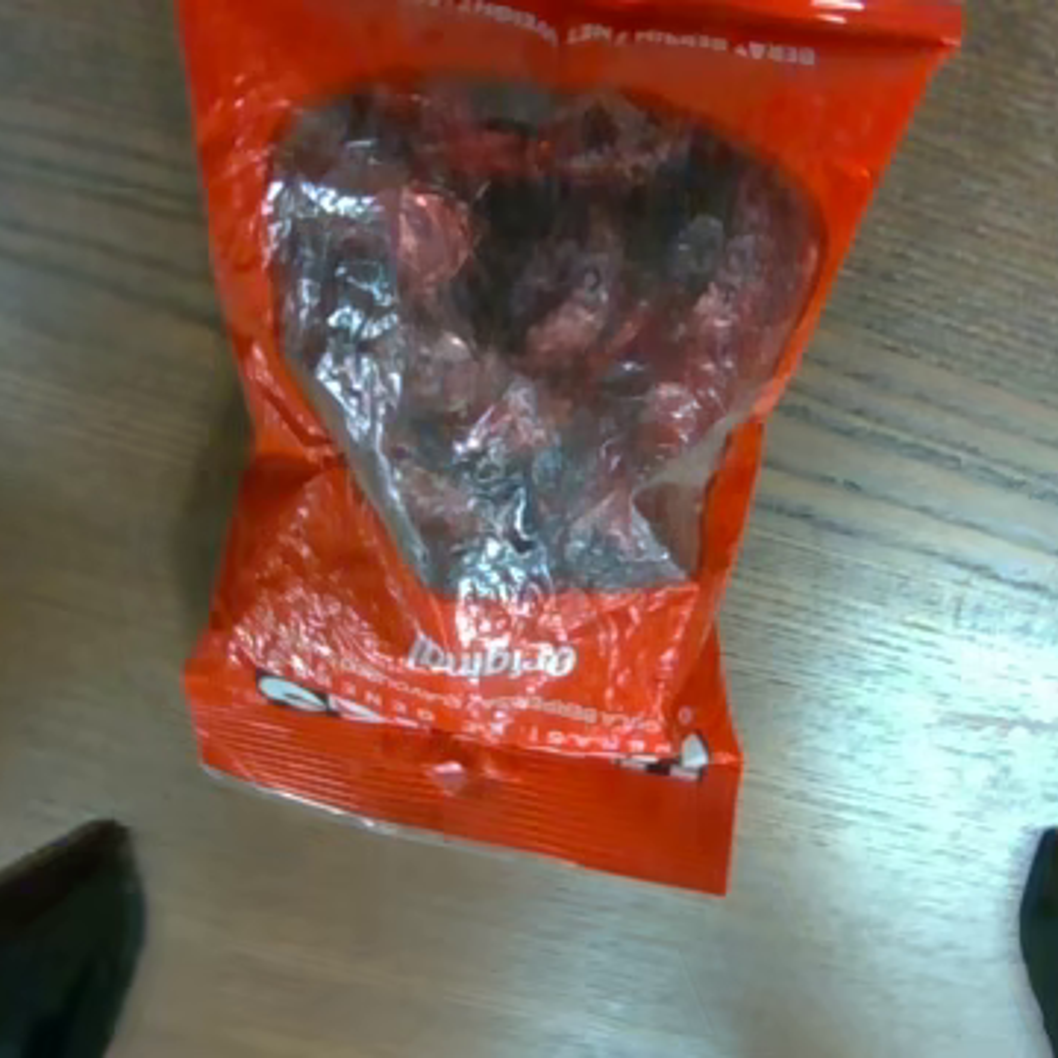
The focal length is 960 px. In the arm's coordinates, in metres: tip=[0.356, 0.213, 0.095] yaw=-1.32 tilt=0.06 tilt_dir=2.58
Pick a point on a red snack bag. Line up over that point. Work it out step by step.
Red snack bag: pixel (542, 186)
Where the gripper would land: (594, 566)
Error right in the picture ≈ -0.007 m
Error up in the picture ≈ 0.056 m
Picture right, in the arm's axes = (cos(yaw), sin(yaw)) = (cos(-1.32), sin(-1.32)) = (0.248, -0.969)
Picture up, in the arm's axes = (-sin(yaw), cos(yaw)) = (0.969, 0.248)
Move = error right × picture right + error up × picture up = -0.007 × (0.248, -0.969) + 0.056 × (0.969, 0.248) = (0.053, 0.021) m
Target = tip + move = (0.356, 0.213) + (0.053, 0.021) = (0.409, 0.234) m
Length of the move = √(0.053² + 0.021²) = 0.057 m
Lined up before moving (within 0.02 m)? 0.057 ≥ 0.02, so no
